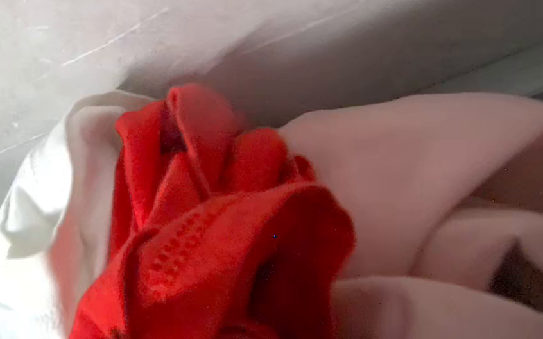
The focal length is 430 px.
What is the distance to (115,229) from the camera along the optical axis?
0.174m

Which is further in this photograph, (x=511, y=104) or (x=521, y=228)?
(x=511, y=104)

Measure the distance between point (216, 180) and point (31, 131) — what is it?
0.748ft

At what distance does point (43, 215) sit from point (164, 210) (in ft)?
0.214

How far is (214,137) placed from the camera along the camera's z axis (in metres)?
0.188

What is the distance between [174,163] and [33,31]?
0.128 m

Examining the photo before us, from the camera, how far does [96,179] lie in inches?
7.44

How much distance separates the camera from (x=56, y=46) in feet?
0.737

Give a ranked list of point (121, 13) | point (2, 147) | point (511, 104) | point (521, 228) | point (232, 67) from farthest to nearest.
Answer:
point (2, 147)
point (232, 67)
point (121, 13)
point (511, 104)
point (521, 228)

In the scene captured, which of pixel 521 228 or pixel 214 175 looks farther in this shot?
pixel 214 175

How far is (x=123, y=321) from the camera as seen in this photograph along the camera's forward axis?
83 millimetres

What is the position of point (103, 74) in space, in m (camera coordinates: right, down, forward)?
(-0.103, -0.055, 0.249)

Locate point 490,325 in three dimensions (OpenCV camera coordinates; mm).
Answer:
(40, 28, 109)

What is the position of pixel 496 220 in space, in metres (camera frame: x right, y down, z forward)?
(0.047, 0.010, 0.122)

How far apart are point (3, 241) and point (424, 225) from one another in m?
0.158

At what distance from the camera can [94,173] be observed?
0.189m

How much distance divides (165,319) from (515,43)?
20.6 cm

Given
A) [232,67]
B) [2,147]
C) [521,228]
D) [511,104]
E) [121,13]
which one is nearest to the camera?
[521,228]

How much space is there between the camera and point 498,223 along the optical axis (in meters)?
0.122

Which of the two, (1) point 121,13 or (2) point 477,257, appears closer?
(2) point 477,257

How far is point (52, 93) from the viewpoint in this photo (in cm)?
26.9

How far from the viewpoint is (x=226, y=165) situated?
18.8cm

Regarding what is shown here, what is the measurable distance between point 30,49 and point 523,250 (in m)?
0.236
